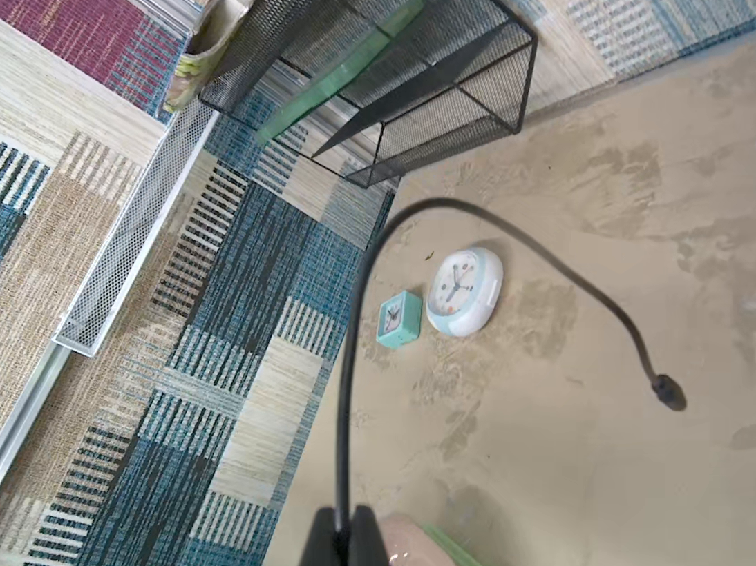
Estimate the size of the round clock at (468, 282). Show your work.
Real size ≈ 10.5 cm
Edge pixels: (445, 333), (484, 248)
Size in pixels = √((484 − 445)² + (333 − 248)²) = 94 px
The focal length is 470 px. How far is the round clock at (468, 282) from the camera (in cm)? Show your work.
Depth = focal length × real size / size in pixels = 470 × 10.5 / 94 = 52.5 cm
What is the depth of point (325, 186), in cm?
88.2
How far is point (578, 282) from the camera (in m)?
0.459
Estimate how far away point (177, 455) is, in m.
0.742
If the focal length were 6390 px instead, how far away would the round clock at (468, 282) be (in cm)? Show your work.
Depth = focal length × real size / size in pixels = 6390 × 10.5 / 94 = 713.8 cm
